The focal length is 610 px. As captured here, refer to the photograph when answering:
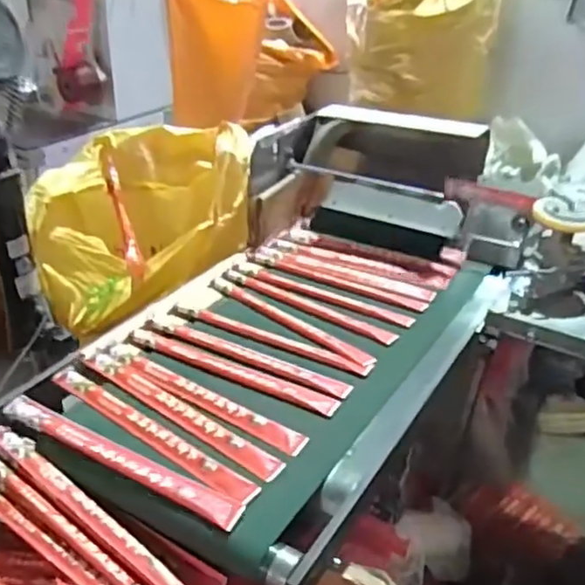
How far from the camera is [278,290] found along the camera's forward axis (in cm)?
92.3

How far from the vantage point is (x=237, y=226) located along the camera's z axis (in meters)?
1.051

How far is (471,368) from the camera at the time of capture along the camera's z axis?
90.9 centimetres

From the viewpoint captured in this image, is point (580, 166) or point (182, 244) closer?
point (182, 244)

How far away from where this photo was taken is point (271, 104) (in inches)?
89.72

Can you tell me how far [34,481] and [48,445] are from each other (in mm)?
44

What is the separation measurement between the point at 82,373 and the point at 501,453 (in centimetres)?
79.8

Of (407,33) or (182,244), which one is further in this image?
(407,33)

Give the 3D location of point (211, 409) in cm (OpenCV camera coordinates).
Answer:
(-9.2, 13.3, 67.6)

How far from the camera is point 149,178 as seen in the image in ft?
3.799

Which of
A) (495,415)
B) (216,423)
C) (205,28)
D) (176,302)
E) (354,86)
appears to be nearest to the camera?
(216,423)

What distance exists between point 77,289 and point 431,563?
2.281 ft

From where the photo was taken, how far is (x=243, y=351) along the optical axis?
0.780 metres

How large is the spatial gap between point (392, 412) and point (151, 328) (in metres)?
0.340

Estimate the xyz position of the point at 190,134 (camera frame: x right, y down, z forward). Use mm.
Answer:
(-185, -274, 1145)

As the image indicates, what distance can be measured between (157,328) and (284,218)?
0.368 metres

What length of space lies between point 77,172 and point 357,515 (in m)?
0.718

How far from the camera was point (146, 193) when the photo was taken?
1168mm

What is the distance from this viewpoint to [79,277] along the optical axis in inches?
37.66

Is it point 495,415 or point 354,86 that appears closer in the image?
point 495,415

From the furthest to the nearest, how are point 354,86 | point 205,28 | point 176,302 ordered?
point 354,86
point 205,28
point 176,302

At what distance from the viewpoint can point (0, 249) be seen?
836 mm

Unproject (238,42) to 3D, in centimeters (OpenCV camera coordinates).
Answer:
(-15.2, -66.3, 179.2)
